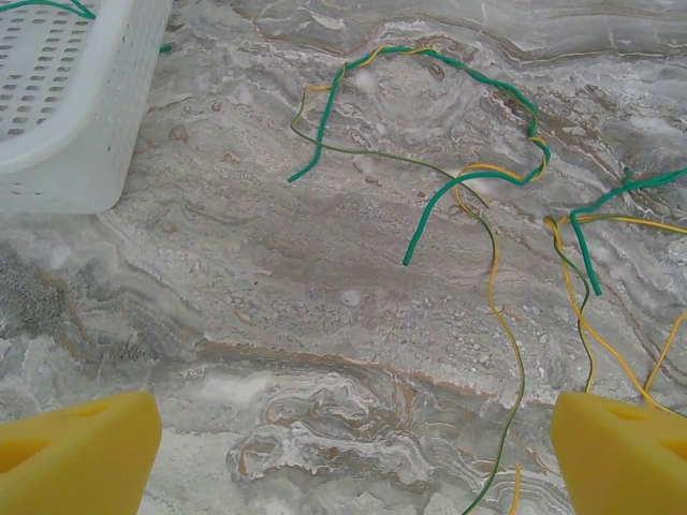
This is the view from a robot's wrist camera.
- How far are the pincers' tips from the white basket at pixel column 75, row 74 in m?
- Roughly 0.177m.
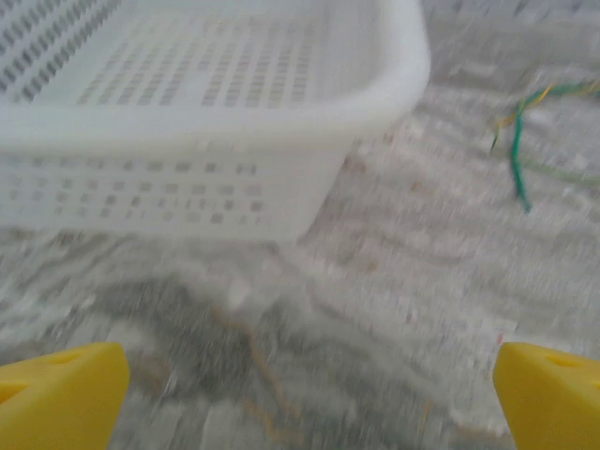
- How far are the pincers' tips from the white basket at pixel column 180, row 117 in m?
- Roughly 0.070m.
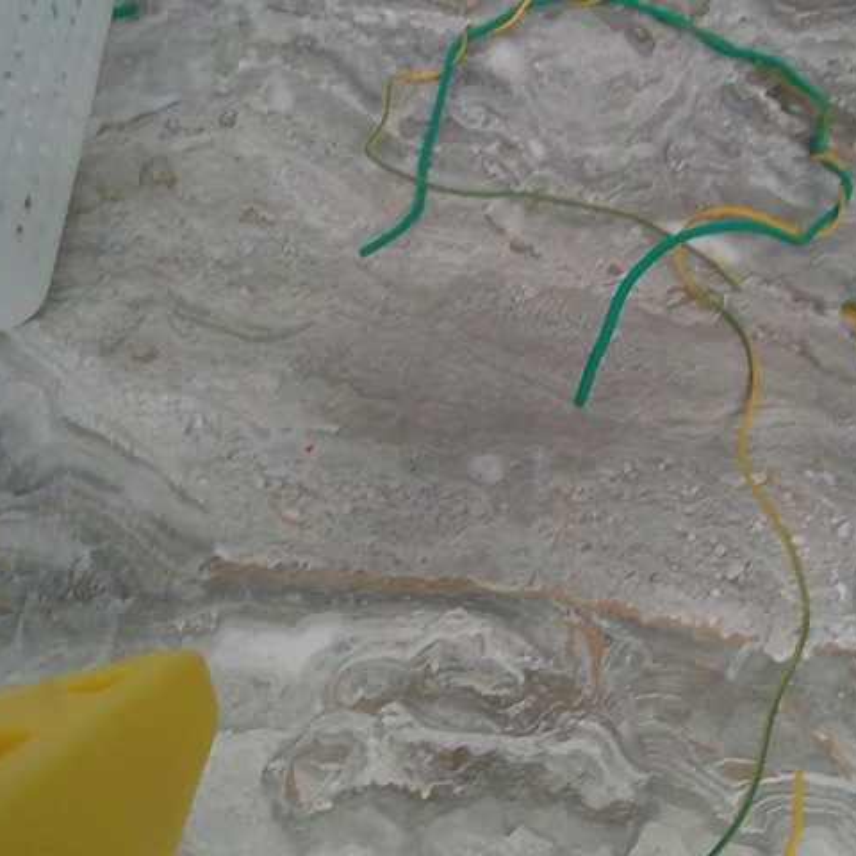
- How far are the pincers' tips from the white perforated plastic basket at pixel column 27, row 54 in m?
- Roughly 0.229m.
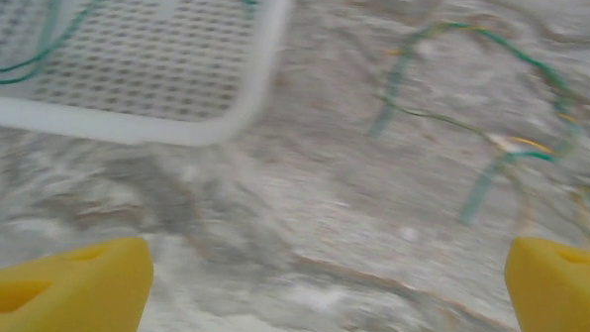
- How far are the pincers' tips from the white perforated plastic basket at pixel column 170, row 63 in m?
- Roughly 0.296m.
